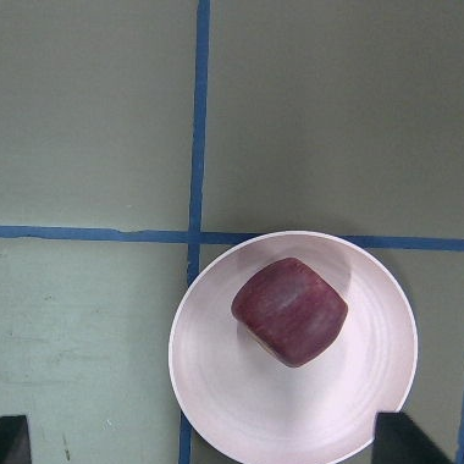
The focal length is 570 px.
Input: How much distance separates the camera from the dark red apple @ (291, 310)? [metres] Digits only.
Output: 0.403
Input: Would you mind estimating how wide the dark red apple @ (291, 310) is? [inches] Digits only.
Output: 2.9
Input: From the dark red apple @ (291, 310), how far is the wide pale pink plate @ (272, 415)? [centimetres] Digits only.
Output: 12.7
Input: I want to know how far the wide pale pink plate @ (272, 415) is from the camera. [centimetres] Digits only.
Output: 48.9
